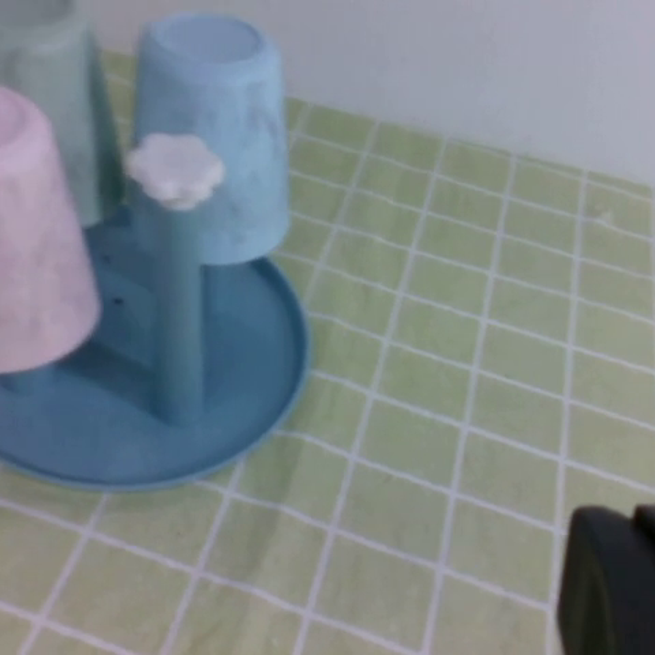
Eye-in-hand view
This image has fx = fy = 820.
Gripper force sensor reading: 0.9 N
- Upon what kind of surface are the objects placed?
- A green tiled surface with pale grout lines.
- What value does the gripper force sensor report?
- The gripper force sensor reports 0.9 N.
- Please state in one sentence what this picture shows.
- The picture shows pastel-coloured cups held upside down on a round blue stand, which rests on a tiled surface.
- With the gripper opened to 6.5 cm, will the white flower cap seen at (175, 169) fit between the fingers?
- yes
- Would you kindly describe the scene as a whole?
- A round blue stand on the left holds upside-down cups in pink, light blue and muted green, and a white flower-shaped cap tops its central post. The remainder of the green tiled surface is largely empty, with a pale wall behind it. A dark part, probably of the gripper, is visible in the lower right corner.
